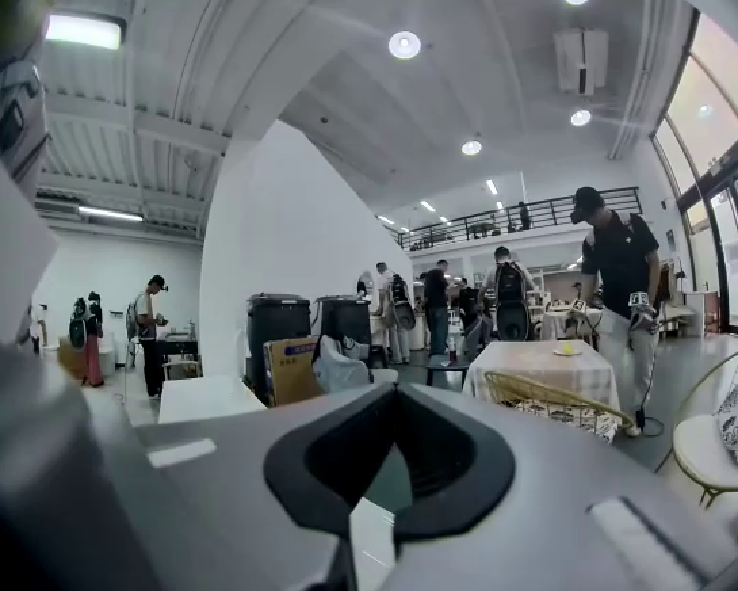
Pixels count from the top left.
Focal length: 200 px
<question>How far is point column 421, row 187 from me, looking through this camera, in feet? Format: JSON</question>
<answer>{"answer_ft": 21.8}</answer>
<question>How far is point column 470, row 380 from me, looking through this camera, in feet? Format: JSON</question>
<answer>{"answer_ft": 2.8}</answer>
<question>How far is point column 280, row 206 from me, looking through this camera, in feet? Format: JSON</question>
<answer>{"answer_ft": 7.6}</answer>
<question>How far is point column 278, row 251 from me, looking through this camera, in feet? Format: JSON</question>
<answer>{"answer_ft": 7.5}</answer>
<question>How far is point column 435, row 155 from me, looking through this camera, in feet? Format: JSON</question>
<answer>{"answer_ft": 16.9}</answer>
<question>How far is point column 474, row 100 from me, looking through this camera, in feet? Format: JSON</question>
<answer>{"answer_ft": 10.2}</answer>
